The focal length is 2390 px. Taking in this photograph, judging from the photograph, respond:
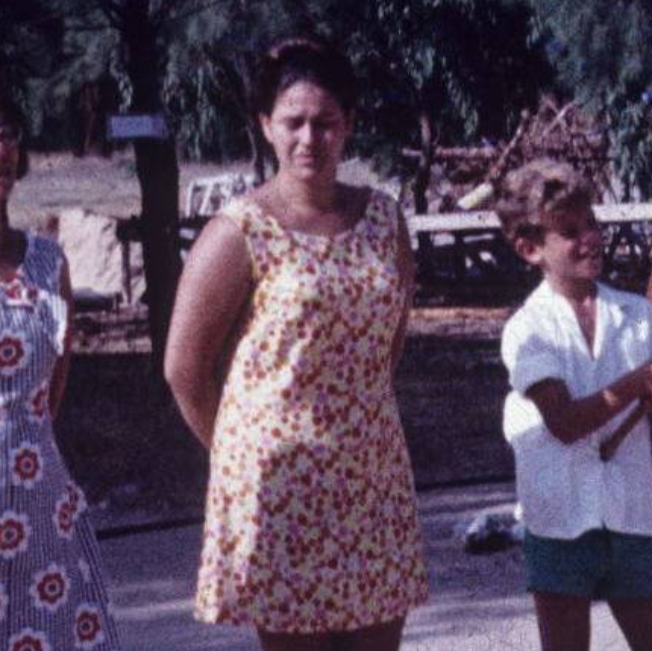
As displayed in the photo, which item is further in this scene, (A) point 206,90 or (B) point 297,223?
(A) point 206,90

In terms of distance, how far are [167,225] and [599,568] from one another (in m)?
12.1

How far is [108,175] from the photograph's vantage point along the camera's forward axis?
36.4 meters

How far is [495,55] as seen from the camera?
2451 cm

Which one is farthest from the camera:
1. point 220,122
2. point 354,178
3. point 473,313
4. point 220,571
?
point 354,178

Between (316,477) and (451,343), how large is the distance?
1405 centimetres

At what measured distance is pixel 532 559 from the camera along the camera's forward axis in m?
4.68

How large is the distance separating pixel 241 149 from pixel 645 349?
25.5m

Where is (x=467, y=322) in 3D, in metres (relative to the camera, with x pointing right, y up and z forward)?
(1.20, 0.03, 20.34)

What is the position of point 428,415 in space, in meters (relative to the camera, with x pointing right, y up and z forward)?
(0.59, -0.52, 13.89)

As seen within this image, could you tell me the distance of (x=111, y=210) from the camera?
30.5 metres

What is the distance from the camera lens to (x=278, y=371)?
14.1 feet

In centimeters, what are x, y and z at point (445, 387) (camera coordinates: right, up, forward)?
(76, -39, 1527)

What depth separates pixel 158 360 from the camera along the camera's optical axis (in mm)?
16408

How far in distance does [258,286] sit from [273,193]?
202 millimetres

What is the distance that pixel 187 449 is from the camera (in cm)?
1233

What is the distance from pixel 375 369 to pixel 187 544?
5055 millimetres

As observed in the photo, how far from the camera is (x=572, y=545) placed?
15.2 ft

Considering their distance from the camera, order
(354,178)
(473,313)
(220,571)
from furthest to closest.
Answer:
(354,178), (473,313), (220,571)

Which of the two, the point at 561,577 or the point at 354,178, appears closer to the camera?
the point at 561,577

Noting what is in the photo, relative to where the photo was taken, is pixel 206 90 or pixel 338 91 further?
pixel 206 90

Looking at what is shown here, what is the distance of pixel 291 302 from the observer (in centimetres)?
429

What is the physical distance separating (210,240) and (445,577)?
163 inches
